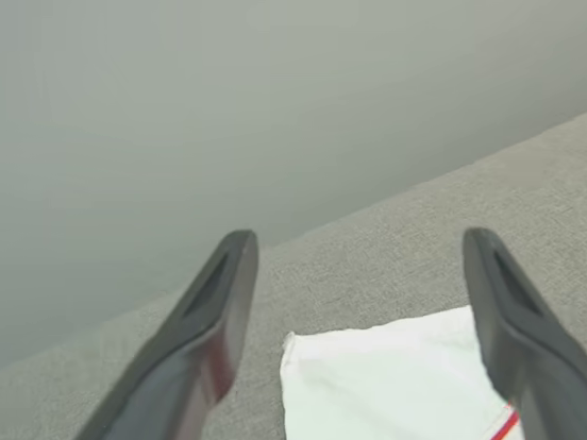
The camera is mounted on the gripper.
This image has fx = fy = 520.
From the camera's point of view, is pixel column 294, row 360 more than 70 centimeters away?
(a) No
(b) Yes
a

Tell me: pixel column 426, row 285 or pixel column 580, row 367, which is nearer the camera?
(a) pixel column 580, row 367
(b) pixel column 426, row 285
a

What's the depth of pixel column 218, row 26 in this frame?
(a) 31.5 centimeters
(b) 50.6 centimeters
b

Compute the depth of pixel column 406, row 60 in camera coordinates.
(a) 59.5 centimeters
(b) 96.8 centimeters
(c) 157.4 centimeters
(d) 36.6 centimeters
a

